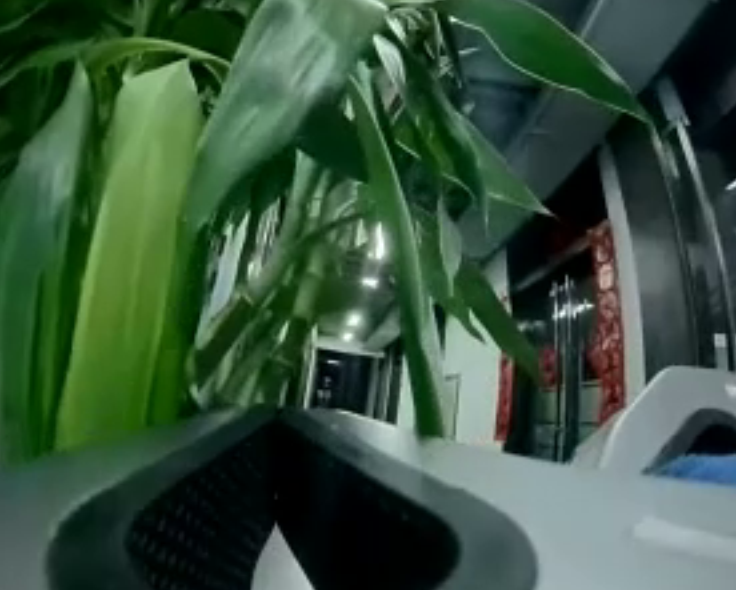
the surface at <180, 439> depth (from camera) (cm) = 9
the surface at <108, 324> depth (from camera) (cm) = 10
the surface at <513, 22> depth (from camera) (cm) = 22
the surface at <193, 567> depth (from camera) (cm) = 8
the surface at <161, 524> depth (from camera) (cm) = 7
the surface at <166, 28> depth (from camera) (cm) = 22
